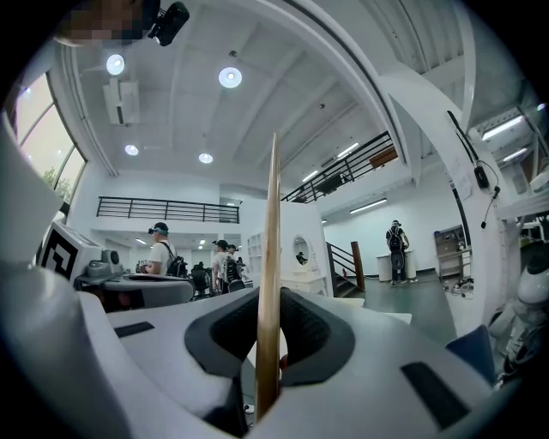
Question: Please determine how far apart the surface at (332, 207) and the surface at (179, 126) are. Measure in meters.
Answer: 6.11

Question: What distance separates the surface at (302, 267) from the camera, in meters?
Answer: 2.45

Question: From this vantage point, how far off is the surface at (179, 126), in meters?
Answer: 3.48

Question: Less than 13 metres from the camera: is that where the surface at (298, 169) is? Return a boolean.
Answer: true

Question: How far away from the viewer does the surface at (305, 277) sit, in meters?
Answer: 2.18

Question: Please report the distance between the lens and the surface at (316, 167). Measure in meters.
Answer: 7.01

